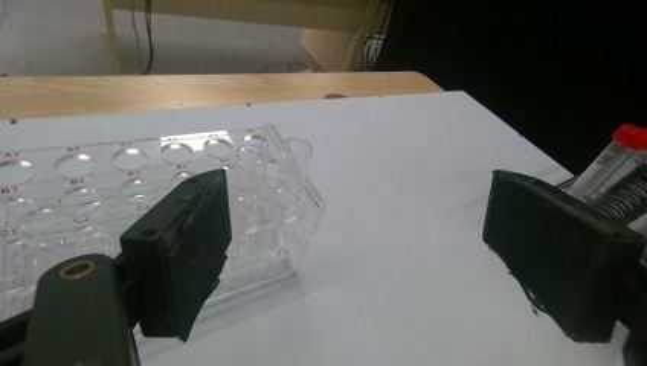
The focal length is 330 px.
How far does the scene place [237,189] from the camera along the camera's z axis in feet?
0.59

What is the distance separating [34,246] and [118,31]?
178.3 centimetres

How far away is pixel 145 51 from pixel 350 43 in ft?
3.35

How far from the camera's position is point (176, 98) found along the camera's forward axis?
376mm

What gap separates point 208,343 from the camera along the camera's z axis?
188mm

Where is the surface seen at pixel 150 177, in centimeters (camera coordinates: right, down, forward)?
(-9.0, -0.3, 17.2)

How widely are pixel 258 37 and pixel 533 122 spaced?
1.81 meters

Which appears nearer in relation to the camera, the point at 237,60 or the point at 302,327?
the point at 302,327

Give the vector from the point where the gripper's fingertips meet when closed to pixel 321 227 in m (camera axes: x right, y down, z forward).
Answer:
(-0.011, 0.029, 0.159)

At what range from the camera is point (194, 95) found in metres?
0.39

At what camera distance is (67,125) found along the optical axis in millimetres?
276

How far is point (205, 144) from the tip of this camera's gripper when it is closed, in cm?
12.3

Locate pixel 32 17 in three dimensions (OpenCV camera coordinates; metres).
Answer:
(-1.455, -0.831, 1.653)

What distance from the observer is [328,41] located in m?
1.99

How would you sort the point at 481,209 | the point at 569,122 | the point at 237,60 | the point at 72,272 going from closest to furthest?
the point at 72,272 → the point at 481,209 → the point at 569,122 → the point at 237,60

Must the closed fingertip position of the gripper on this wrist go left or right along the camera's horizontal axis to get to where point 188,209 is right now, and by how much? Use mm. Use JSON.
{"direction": "left", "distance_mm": 39}

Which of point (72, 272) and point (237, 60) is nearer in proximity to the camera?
point (72, 272)

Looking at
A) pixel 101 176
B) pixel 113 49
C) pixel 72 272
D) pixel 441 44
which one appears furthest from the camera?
pixel 113 49

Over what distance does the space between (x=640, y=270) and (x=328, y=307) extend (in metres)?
0.18

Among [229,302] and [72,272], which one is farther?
[229,302]

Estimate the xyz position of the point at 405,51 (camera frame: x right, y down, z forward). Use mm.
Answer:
(353, -570, 1424)

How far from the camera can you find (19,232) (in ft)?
0.44

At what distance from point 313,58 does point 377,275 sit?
84.35 inches

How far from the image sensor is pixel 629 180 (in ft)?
1.06

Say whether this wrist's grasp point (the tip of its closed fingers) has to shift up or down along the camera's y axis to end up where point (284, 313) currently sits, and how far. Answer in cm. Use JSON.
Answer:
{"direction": "down", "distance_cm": 7.7}

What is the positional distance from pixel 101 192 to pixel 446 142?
0.39 m

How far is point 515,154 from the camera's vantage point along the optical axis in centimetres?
46.0
